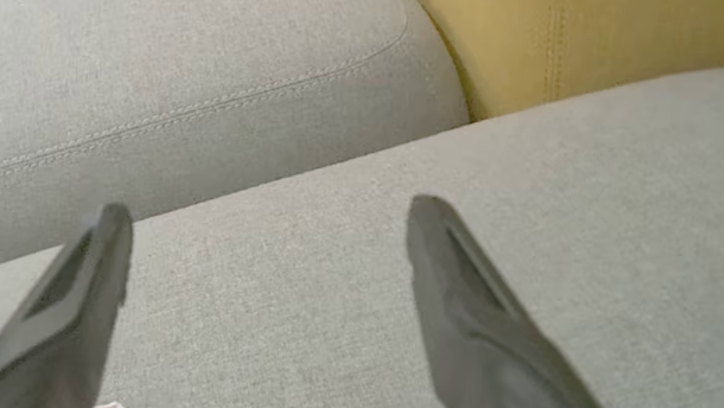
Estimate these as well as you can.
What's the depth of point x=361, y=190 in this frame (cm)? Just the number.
35.0
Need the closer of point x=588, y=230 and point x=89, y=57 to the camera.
point x=588, y=230
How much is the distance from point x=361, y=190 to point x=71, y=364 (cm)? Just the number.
27.3
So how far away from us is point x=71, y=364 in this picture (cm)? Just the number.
8.1
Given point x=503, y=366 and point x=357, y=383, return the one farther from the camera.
point x=357, y=383
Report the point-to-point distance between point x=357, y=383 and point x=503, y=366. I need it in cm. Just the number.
18.3
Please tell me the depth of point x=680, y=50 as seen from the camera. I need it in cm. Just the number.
49.5
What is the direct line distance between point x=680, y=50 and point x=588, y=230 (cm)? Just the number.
25.2
